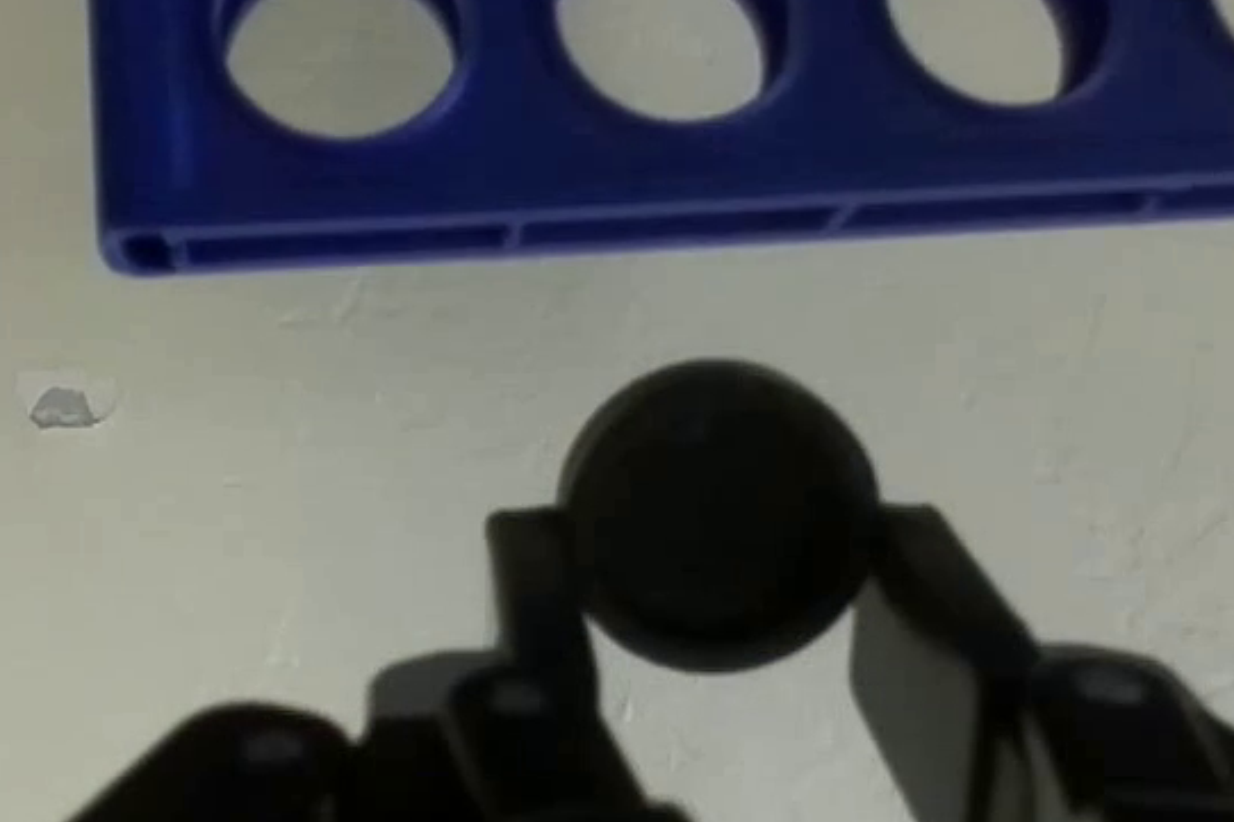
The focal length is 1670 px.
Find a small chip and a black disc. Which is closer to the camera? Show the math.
Small chip: pixel (64, 408), depth ≈ 34.8 cm
Black disc: pixel (720, 515), depth ≈ 15.6 cm
Depths: 15.6 < 34.8
Closer to the camera: black disc
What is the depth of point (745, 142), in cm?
17.1
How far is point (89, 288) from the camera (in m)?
0.353
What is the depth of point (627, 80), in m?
0.377
